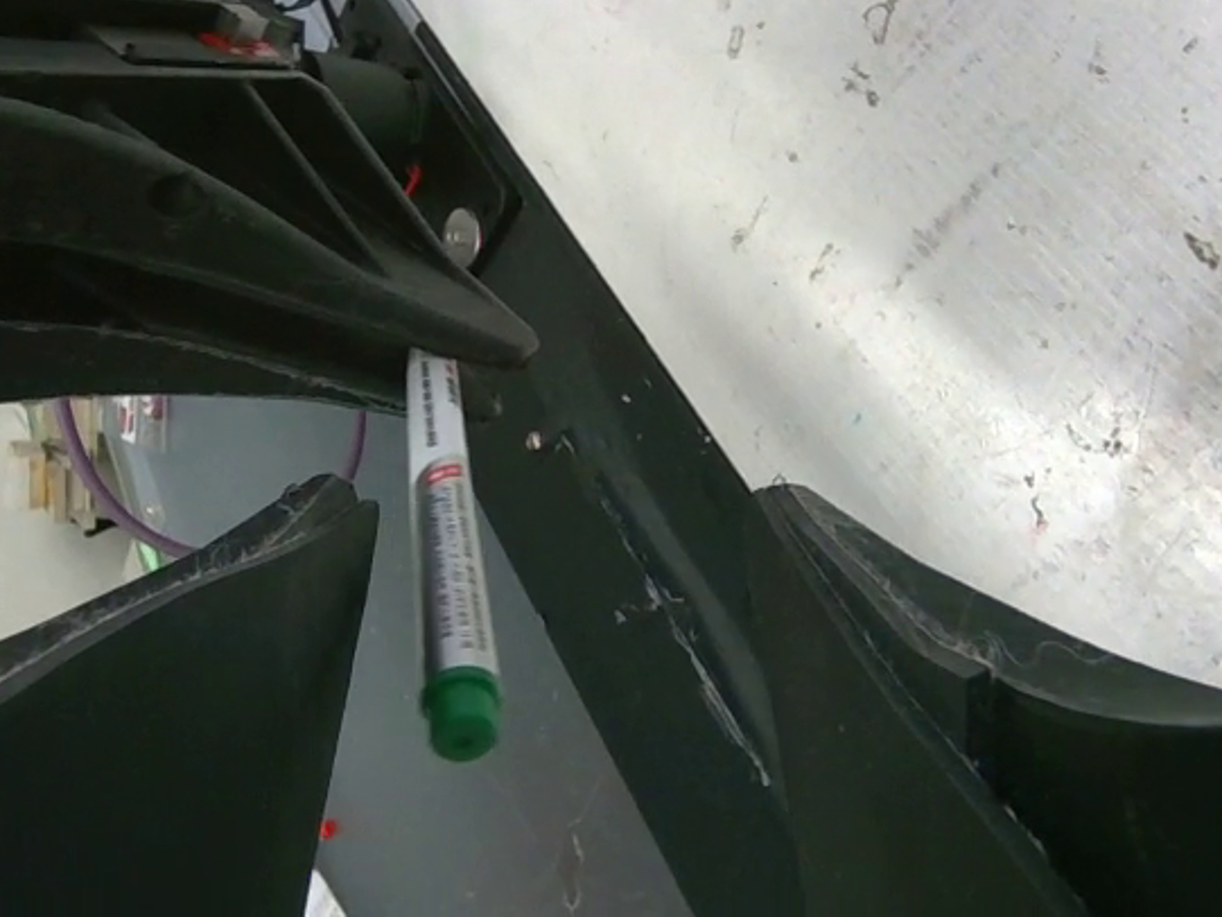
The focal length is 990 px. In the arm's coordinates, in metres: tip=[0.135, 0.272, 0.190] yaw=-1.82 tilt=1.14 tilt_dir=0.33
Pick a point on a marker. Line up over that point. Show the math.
Marker: pixel (459, 635)
Where the gripper would land: (1076, 435)
Gap right in the picture ≈ 0.003 m
Gap up in the picture ≈ -0.018 m
Picture right, in the arm's axes = (cos(yaw), sin(yaw)) = (cos(-1.82), sin(-1.82)) = (-0.247, -0.969)
Picture up, in the arm's axes = (-sin(yaw), cos(yaw)) = (0.969, -0.247)
Move = gap right * picture right + gap up * picture up = 0.003 * (-0.247, -0.969) + (-0.018) * (0.969, -0.247) = (-0.018, 0.002) m
Target = tip + move = (0.135, 0.272) + (-0.018, 0.002) = (0.117, 0.274) m
Length of the move = sqrt((-0.018)^2 + 0.002^2) = 0.018 m
Lined up before moving (within 0.02 m)? 0.018 < 0.02, so yes
